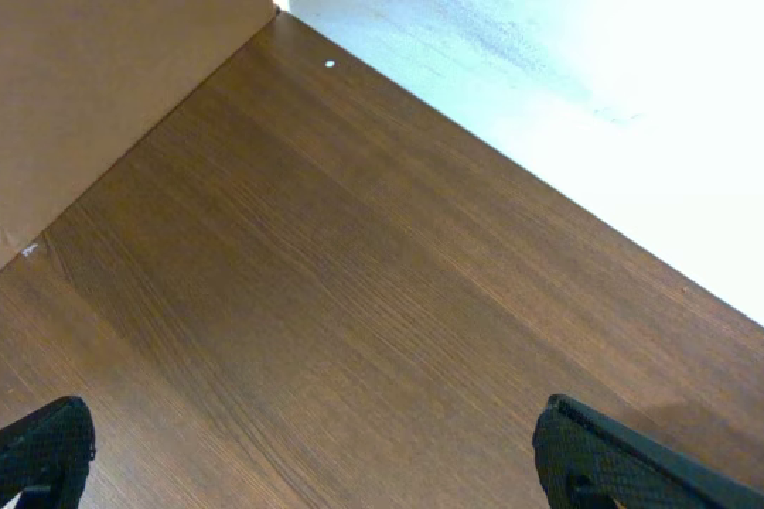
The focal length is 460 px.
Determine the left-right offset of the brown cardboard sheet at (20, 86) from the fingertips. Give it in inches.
left: 10.3
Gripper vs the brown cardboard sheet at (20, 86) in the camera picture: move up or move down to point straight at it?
up
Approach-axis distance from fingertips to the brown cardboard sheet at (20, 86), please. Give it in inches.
13.6
